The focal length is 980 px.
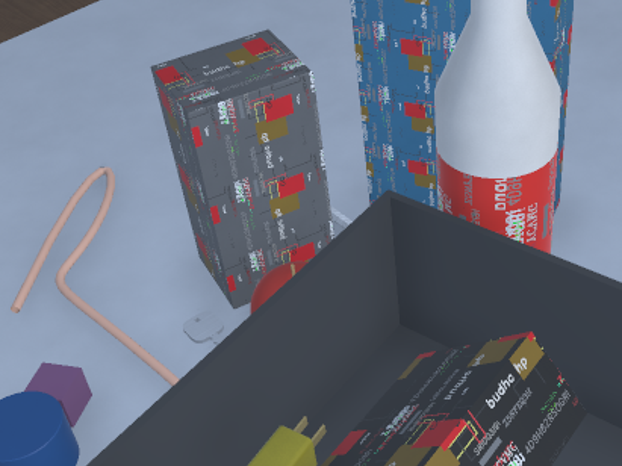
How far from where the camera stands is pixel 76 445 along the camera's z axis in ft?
2.111

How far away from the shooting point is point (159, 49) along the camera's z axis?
40.81 inches

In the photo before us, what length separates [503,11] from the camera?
52.7cm

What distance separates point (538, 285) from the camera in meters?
0.577

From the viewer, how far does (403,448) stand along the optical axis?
50.4 cm

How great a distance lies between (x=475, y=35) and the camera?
1.777 ft

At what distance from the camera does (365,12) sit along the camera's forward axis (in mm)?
683
